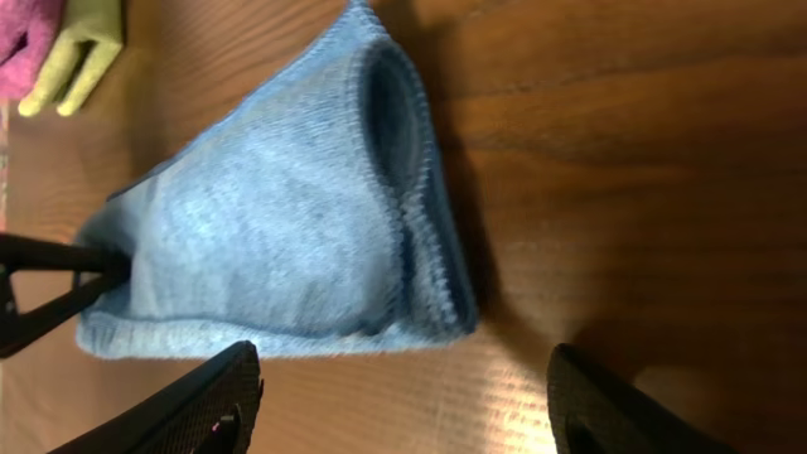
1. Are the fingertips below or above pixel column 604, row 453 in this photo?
above
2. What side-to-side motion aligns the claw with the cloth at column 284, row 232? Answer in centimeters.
4.1 centimeters to the left
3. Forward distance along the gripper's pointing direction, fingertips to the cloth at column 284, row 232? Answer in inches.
2.3 inches
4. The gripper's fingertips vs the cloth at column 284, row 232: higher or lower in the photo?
lower
